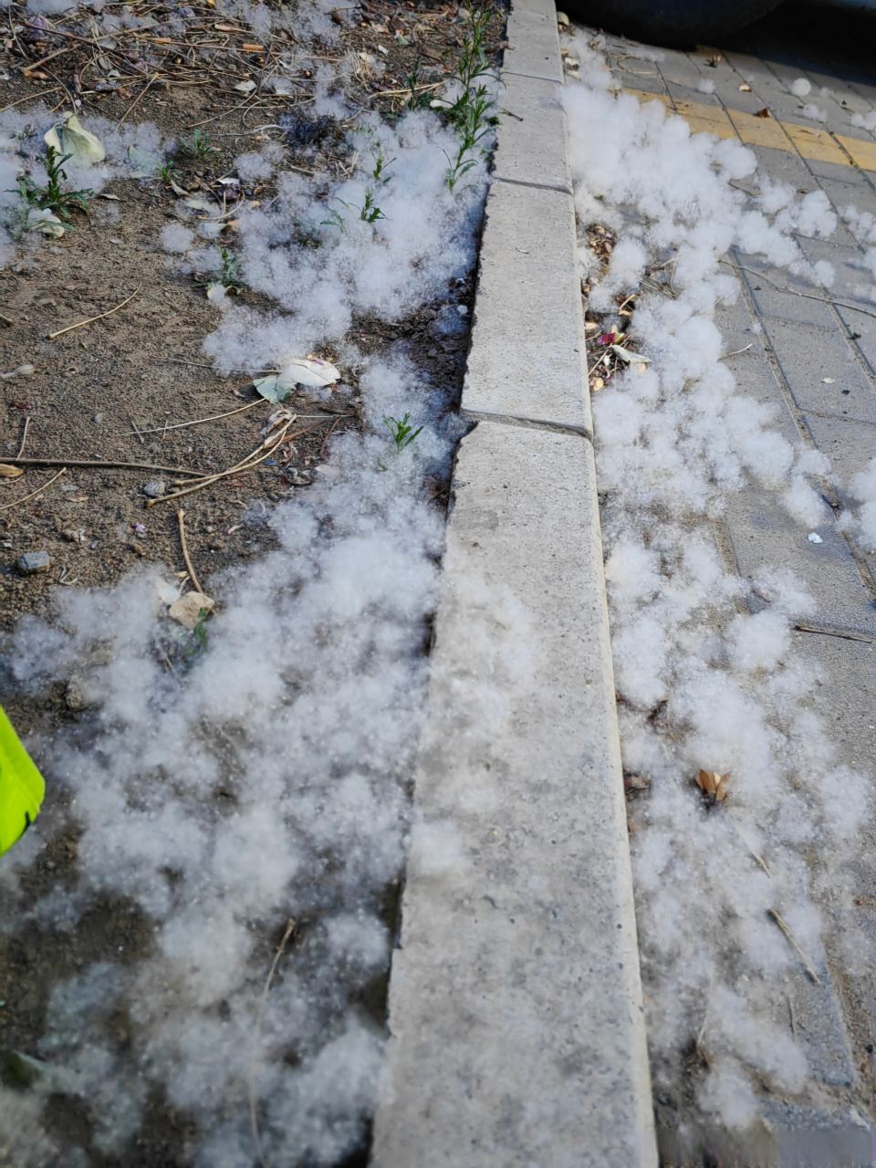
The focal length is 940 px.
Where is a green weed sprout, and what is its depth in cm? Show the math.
Pixel: (54, 190)
Edge pixels: (22, 174), (88, 207)
Size in the image = √((88 - 22)² + (207 - 174)²) = 74 px
Real size ≈ 7.7 cm
Depth = focal length · real size / size in the image = 940 · 7.7 / 74 = 97.8 cm
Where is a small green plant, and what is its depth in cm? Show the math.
Pixel: (471, 134)
Edge pixels: (453, 190), (484, 88)
Size in the image = √((484 - 453)² + (190 - 88)²) = 107 px
Real size ≈ 14.0 cm
Depth = focal length · real size / size in the image = 940 · 14.0 / 107 = 123.0 cm
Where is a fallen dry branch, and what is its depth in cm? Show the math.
Pixel: (97, 465)
Edge pixels: (4, 460), (200, 472)
Size in the image = √((200 - 4)² + (472 - 460)²) = 196 px
Real size ≈ 16.3 cm
Depth = focal length · real size / size in the image = 940 · 16.3 / 196 = 78.2 cm
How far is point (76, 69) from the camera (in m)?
1.209
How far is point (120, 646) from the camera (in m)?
0.672
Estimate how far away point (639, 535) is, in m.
0.855
